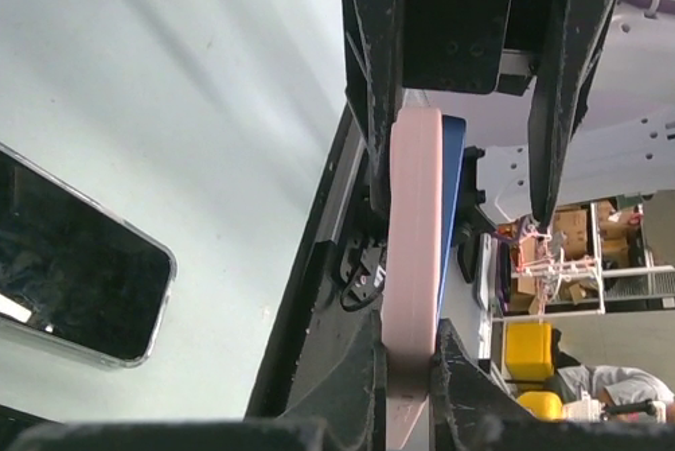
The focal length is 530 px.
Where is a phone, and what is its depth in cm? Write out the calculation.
Pixel: (77, 279)
Opposite edges: (12, 335), (92, 201)
Size in the image = √((92 - 12)² + (335 - 201)²) = 156 px
Real size ≈ 7.7 cm
Distance from the camera = focal length · real size / size in the image = 530 · 7.7 / 156 = 26.2 cm
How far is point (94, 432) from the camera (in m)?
0.03
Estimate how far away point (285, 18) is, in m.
0.48
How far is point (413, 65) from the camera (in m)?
0.21
